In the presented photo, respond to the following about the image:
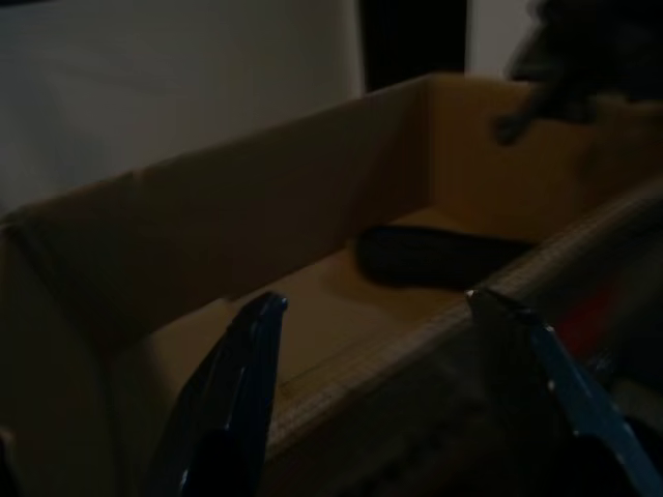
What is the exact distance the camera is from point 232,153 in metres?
0.374

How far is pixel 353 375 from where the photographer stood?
5.48 inches

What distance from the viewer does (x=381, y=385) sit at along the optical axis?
14.5 cm

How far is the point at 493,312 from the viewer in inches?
3.79

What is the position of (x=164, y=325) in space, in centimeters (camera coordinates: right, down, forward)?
(-16.9, 8.1, 40.4)

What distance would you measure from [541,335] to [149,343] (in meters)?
0.385

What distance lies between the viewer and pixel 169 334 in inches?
15.61

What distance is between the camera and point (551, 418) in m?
0.068

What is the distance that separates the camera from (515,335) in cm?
8.4

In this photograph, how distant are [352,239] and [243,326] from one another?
404mm

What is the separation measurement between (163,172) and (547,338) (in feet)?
1.105

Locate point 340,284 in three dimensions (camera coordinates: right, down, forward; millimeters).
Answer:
(3, 44, 444)

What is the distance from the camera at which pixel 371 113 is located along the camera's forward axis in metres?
0.436

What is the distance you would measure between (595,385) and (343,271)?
1.280 ft

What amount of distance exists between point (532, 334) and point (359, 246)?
375 millimetres

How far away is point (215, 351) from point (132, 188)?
0.304m

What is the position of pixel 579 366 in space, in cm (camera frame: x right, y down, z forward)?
(4.3, 2.2, 7.4)

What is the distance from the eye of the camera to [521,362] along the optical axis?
8.1 cm
